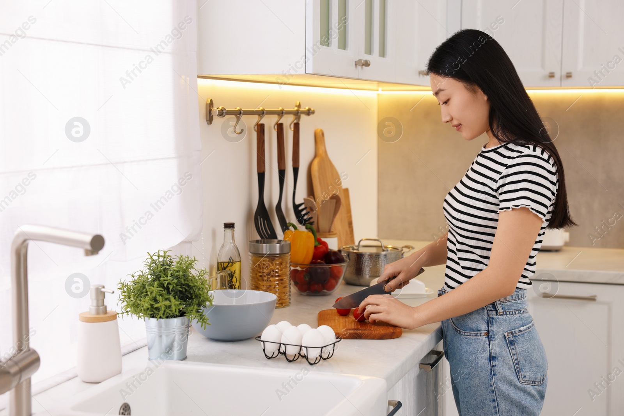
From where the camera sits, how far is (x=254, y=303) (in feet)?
4.41

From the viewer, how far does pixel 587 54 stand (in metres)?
2.46

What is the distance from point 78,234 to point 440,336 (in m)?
1.05

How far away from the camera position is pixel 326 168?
2.39 meters

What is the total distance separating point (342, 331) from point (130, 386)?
20.3 inches

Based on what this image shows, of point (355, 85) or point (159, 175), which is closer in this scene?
point (159, 175)

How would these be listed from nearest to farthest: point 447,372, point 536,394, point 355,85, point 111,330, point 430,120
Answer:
point 111,330, point 536,394, point 447,372, point 355,85, point 430,120

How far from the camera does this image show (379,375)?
1.19m

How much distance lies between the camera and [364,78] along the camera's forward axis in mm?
1813

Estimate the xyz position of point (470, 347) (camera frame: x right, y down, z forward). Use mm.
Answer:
(363, 321, 1389)

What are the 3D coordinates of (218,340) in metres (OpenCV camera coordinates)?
(-0.22, 0.31, 1.41)

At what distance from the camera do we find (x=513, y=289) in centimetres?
127

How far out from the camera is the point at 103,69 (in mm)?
1238

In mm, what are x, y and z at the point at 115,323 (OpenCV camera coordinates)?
(-369, 216, 1139)

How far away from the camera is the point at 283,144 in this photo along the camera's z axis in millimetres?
2043

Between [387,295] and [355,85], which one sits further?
[355,85]

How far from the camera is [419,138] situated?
118 inches

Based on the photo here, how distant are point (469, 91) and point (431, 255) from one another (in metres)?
0.52

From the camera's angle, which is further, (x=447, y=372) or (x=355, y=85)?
(x=355, y=85)

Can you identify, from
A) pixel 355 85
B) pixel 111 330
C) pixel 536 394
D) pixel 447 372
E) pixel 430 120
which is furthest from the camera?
pixel 430 120

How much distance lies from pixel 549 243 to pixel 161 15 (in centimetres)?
199

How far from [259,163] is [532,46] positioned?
1.33 meters

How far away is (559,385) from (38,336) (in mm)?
1955
